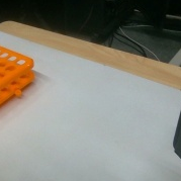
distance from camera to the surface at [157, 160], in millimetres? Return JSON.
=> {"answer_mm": 283}
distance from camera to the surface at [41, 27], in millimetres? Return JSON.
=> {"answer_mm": 1616}
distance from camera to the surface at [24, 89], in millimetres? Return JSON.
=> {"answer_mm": 376}
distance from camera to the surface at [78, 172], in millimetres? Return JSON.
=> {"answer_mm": 263}
